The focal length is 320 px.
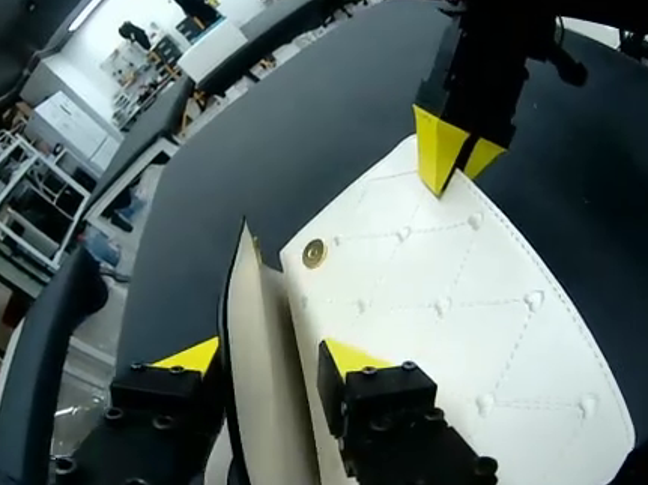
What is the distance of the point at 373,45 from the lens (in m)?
0.44

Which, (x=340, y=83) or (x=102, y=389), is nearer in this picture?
(x=340, y=83)

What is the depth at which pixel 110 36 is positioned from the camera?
11.652ft

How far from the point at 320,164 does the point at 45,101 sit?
512.2cm

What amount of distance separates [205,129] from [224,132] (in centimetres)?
14.2

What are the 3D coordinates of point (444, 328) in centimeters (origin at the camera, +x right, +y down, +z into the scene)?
(4.9, 3.4, 11.9)

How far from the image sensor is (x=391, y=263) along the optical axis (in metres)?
0.15

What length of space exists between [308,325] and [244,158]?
0.35m

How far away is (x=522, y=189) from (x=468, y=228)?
9.3 cm

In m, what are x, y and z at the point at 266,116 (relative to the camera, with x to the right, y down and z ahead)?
(-0.092, -0.213, 0.501)

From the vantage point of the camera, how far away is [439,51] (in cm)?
12.4

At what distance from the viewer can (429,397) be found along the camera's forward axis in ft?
0.26

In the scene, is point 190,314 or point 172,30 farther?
point 172,30

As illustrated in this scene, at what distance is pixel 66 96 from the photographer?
3423 mm

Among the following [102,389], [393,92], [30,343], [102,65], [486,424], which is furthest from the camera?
[102,65]

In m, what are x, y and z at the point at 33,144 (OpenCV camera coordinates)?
(-3.811, -1.305, 2.773)

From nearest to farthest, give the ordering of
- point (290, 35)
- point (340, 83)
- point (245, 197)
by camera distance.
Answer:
point (245, 197) < point (340, 83) < point (290, 35)

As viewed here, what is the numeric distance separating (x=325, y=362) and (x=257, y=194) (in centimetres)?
29.0

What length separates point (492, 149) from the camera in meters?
0.14

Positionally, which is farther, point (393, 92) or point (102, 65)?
point (102, 65)

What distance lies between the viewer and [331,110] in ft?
1.27

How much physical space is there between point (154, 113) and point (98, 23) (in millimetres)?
4161

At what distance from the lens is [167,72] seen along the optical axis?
13.258 ft
